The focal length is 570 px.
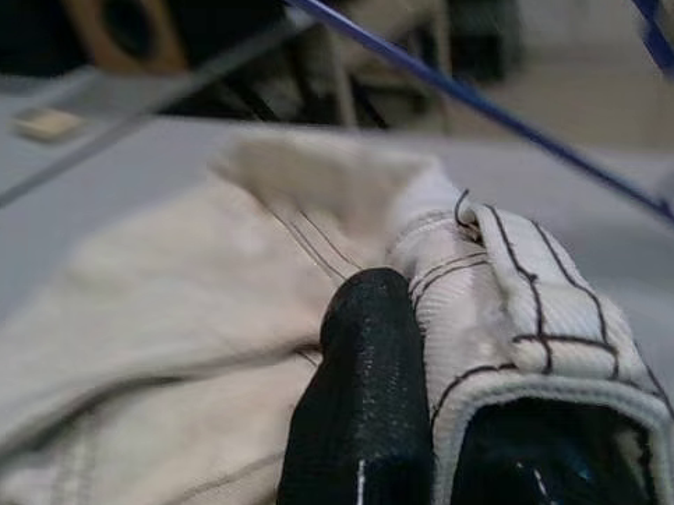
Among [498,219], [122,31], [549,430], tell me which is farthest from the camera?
[122,31]

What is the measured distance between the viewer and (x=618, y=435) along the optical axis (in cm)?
5.9

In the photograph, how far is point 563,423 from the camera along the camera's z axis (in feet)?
0.191

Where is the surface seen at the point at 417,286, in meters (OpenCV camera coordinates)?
(0.012, 0.005, 0.086)

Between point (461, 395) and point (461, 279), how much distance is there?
0.024 meters

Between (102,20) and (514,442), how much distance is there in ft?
3.185

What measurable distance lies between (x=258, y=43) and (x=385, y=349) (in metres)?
0.941

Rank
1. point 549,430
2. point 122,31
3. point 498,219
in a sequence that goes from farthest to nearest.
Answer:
point 122,31 > point 498,219 > point 549,430

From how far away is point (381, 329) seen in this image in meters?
0.069

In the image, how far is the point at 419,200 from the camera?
0.115 m

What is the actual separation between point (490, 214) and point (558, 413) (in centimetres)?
4.1

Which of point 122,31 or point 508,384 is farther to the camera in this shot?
point 122,31

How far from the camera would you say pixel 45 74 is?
0.978 m

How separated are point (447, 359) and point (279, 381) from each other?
4.3cm

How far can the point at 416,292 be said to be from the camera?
0.085 m

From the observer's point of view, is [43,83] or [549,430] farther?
[43,83]

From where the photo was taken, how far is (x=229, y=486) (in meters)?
0.086

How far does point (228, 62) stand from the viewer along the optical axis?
0.882 m

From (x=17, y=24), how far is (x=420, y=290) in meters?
1.082

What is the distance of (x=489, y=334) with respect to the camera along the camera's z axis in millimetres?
66

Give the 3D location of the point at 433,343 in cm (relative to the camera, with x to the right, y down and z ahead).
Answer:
(1.2, 1.1, 7.1)

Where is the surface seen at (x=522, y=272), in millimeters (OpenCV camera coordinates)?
(24, 3, 73)

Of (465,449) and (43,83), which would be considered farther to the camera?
(43,83)
